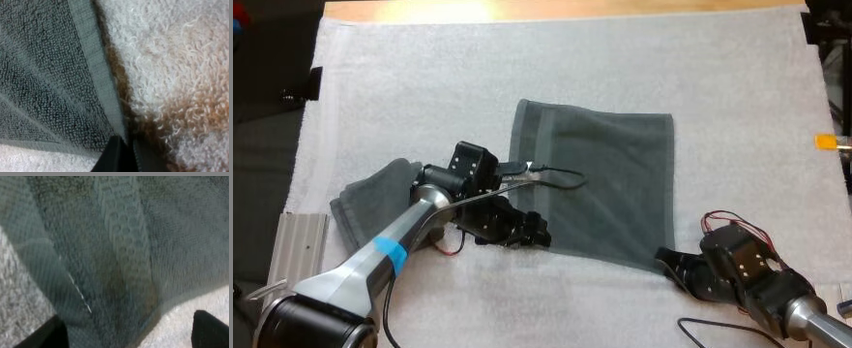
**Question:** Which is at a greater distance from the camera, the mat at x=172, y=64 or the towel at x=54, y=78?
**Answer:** towel

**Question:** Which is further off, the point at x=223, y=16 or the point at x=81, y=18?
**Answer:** point at x=81, y=18

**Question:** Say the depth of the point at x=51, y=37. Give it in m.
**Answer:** 0.137

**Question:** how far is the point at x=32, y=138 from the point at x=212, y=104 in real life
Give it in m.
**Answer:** 0.117

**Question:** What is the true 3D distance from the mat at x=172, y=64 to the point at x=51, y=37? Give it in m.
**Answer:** 0.079

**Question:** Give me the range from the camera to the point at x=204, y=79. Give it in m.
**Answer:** 0.090

